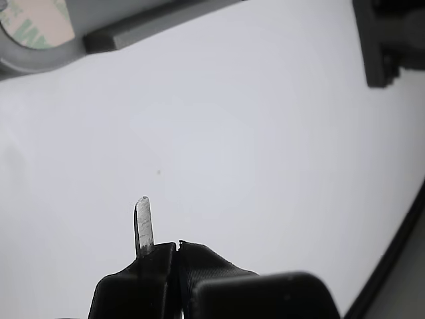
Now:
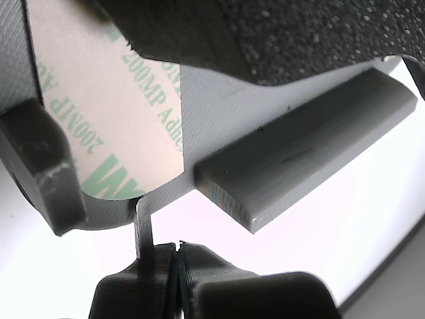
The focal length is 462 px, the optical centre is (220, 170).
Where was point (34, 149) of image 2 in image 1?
out of view
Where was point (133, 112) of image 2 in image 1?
out of view
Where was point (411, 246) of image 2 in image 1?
[410, 238]
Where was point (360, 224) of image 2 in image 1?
[327, 199]
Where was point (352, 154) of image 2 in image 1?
[187, 15]
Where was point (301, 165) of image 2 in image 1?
[145, 18]
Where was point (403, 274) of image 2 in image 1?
[411, 265]
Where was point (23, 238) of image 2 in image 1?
out of view
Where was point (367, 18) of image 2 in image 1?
out of view
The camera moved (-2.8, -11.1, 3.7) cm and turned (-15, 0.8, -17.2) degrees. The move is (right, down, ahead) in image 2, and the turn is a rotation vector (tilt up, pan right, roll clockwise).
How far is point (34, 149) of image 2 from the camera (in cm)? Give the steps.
In image 1: out of view, so can't triangulate
Estimated depth ≈ 6.0 cm
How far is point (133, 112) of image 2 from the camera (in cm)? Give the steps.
In image 1: out of view, so can't triangulate
Estimated depth ≈ 9.0 cm
